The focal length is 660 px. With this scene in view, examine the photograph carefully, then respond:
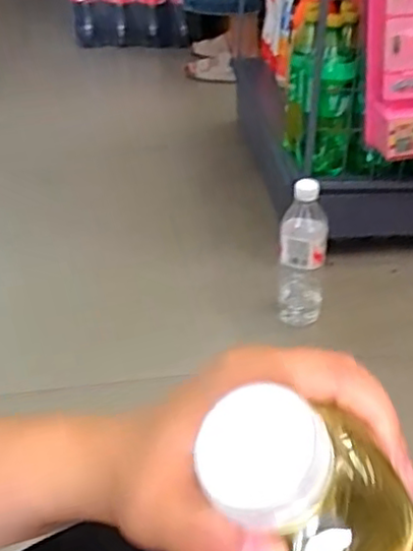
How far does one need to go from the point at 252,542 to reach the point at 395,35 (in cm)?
80.4

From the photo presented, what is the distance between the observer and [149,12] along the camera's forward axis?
79.39 inches

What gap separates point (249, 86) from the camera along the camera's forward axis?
5.066 ft

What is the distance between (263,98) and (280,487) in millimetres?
1373

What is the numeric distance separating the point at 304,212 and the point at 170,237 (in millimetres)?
643

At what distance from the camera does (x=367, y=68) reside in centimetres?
92.9

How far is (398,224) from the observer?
1.077 m

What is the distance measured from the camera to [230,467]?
0.651ft

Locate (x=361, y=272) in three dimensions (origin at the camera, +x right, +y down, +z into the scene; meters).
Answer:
(0.265, -0.004, 1.084)

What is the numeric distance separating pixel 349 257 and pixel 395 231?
90 mm

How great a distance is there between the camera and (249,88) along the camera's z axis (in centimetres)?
154.9

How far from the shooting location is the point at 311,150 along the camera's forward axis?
1.025m

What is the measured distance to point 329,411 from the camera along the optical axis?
0.792 ft

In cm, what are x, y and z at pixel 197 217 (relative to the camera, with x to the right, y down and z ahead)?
(-1.2, -13.3, 151.0)

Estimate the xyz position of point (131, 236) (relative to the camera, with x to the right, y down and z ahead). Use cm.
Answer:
(-16.0, -9.0, 153.2)

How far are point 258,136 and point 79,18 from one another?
92.4cm

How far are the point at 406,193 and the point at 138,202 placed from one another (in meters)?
0.722

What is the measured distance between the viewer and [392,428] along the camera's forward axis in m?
0.243
